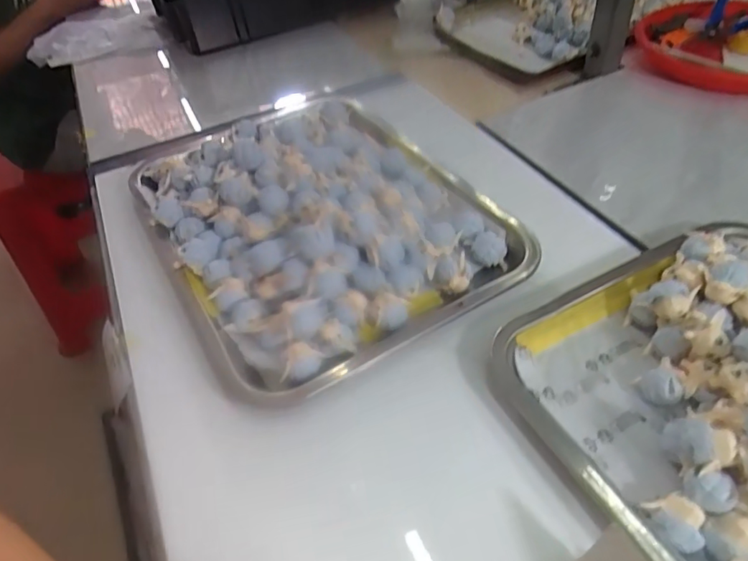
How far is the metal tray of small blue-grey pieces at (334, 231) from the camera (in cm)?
46.4
